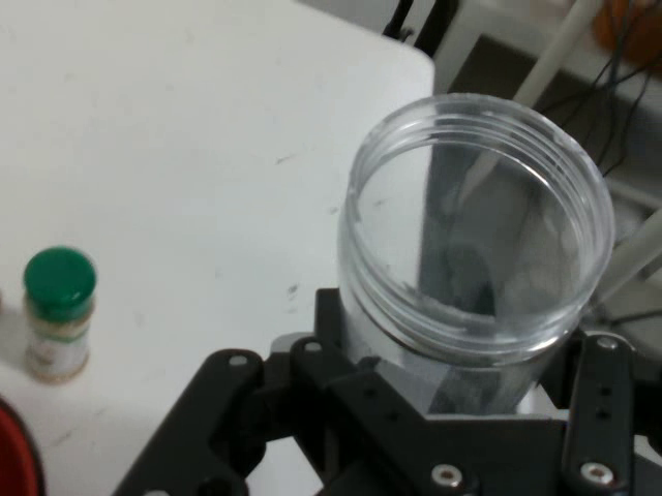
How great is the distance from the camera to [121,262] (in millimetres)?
471

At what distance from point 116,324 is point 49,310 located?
11.0 centimetres

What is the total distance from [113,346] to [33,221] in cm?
11.8

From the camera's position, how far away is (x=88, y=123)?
0.54 metres

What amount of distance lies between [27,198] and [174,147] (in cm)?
13.1

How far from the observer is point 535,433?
4.58 inches

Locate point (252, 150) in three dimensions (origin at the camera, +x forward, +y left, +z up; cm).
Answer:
(58.6, 7.4, 9.1)

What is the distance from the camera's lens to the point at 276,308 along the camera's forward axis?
0.49m

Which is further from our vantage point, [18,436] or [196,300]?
[196,300]

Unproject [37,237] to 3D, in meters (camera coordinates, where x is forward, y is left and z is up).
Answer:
(0.461, 0.215, 0.007)

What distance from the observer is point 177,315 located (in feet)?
1.51

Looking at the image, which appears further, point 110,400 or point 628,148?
point 628,148

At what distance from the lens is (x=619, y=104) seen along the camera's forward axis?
5.017ft

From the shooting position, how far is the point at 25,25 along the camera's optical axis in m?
0.58

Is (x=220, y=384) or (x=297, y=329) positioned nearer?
(x=220, y=384)

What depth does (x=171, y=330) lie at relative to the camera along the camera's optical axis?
0.45m

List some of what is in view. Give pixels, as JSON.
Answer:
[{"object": "open jar", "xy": [476, 227]}]

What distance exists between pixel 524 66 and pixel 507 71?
1.67 inches
